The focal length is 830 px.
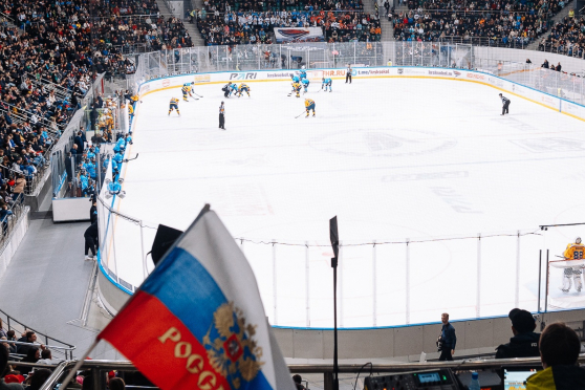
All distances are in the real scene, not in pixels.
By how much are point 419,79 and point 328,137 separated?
15.6 m

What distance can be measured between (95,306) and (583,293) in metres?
8.15

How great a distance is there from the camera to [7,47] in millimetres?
32937

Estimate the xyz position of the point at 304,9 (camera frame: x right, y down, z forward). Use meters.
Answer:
(0.74, -11.29, 50.23)

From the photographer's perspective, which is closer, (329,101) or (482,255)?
(482,255)

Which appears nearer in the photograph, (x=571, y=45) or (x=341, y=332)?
(x=341, y=332)

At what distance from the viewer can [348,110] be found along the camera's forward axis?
108 feet

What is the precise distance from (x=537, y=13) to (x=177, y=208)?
35.1 m

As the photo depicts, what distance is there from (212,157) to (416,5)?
30.4m

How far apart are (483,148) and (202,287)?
23.2 metres

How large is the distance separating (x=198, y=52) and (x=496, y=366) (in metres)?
36.6

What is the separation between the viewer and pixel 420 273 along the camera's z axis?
569 inches

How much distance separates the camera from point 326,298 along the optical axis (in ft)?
45.3

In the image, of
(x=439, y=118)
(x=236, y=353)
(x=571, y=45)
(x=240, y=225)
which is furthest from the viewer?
(x=571, y=45)

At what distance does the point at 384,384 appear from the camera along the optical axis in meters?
3.89

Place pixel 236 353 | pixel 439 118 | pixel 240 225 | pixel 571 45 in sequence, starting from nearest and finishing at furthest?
pixel 236 353, pixel 240 225, pixel 439 118, pixel 571 45

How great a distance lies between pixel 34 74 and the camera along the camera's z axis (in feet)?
103

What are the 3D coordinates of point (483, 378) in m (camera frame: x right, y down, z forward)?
(1.11, 1.07, 4.84)

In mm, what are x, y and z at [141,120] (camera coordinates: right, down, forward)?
(-5647, -2852, 31885)

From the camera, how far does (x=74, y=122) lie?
2635 centimetres

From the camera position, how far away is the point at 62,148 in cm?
2192

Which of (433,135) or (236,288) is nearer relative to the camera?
(236,288)

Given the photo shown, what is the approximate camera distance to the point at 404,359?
12384 mm
